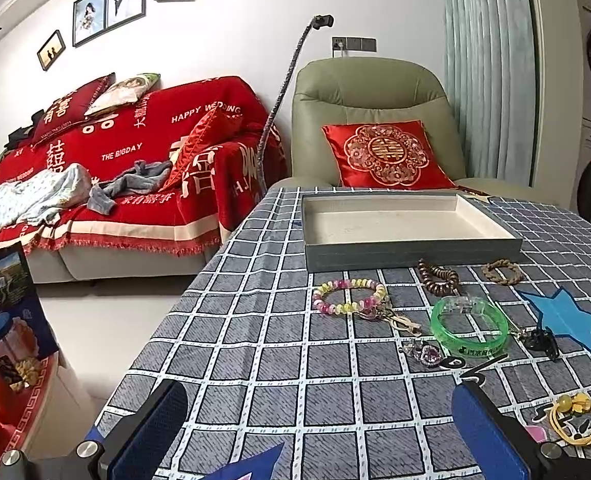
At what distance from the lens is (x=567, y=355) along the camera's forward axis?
0.193 meters

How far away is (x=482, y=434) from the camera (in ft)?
0.221

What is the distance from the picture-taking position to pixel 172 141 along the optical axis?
159.4cm

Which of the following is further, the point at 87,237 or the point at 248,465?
the point at 87,237

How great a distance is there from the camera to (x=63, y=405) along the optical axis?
49.2cm

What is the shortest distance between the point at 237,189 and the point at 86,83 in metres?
1.776

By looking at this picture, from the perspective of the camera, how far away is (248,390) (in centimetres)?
21.4

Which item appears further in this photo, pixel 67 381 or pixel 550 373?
pixel 67 381

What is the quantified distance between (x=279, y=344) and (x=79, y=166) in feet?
5.497

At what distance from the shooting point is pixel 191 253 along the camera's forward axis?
108.5cm

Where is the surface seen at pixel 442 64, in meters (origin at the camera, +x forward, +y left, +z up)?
(1.595, -0.865, 1.129)

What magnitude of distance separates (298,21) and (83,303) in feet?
6.434

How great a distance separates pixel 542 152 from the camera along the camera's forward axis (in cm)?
99.4

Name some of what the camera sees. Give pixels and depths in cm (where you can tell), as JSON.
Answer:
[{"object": "red sofa", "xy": [128, 155], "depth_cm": 163.4}, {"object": "black clip", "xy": [542, 340], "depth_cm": 20.6}, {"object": "dark brown bead bracelet", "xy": [438, 277]}, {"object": "green bangle", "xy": [468, 326]}, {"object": "braided brown bracelet", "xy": [503, 271]}, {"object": "yellow cord bracelet", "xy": [576, 418]}]

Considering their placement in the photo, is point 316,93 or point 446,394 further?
point 316,93

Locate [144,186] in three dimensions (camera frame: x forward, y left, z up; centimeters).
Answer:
(121.9, 63.2, 24.5)

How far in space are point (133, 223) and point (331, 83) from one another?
101.3 cm

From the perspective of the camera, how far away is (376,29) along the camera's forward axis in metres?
1.567
